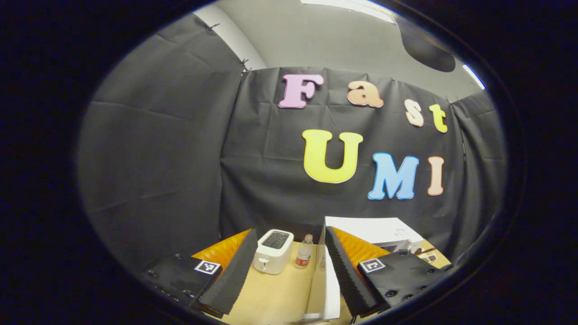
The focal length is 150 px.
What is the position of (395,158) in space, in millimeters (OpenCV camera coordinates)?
(656, -54, 715)

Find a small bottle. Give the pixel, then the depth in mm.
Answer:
[304, 257], 513 mm

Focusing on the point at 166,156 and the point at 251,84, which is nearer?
the point at 166,156

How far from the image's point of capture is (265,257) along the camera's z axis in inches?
17.11

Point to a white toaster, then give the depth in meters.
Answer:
[273, 250], 0.471 meters

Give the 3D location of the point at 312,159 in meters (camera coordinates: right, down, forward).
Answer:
(0.130, -0.040, 0.793)

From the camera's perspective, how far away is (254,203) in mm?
807

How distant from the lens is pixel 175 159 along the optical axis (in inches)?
19.52

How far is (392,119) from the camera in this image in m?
0.722

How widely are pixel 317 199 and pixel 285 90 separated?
2.719ft

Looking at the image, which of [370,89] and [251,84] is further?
[251,84]

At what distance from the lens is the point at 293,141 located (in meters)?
0.821

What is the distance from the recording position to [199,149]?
0.630 m

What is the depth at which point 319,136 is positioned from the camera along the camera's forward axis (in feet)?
2.636

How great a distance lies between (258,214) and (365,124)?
906mm

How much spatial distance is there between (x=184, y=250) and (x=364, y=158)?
117.0cm

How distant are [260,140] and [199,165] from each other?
0.388 m

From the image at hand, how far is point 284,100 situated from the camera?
34.13 inches

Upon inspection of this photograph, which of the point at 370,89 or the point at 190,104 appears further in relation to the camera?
the point at 370,89
